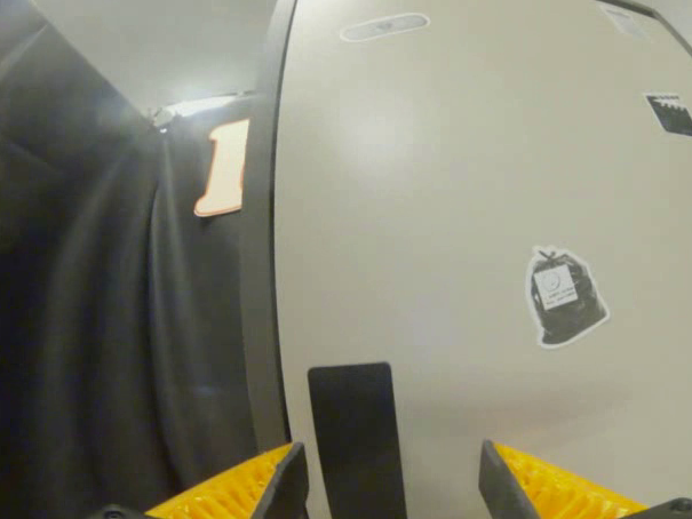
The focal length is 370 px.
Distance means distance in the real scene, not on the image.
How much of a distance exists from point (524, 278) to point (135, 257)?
0.88 meters

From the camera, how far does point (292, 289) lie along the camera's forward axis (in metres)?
0.15

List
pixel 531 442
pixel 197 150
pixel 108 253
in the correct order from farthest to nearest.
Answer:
pixel 197 150, pixel 108 253, pixel 531 442

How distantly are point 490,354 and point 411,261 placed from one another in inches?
2.11

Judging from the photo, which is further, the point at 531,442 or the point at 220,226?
the point at 220,226

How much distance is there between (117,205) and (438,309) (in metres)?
0.87

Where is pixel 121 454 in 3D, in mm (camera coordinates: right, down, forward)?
(-489, 432, 570)

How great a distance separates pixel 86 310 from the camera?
61.8cm

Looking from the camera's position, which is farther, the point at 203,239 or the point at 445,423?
the point at 203,239

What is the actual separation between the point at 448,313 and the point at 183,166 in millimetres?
953

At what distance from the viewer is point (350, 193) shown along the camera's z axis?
0.16 metres

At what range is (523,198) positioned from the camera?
0.15m

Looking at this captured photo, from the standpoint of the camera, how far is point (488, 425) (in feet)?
0.41

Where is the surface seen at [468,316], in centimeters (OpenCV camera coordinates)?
(4.7, 2.5, 13.9)

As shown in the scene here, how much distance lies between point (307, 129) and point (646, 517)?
0.21m

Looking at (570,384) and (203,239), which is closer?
(570,384)

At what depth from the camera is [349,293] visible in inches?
5.94

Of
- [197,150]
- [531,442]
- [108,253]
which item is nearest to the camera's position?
[531,442]

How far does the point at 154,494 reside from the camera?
588 mm

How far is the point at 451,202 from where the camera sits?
15.3 cm

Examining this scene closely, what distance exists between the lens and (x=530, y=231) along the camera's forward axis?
5.64 inches

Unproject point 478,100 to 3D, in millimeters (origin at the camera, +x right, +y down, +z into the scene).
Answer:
(63, -95, 166)

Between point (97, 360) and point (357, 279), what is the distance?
72.9 cm
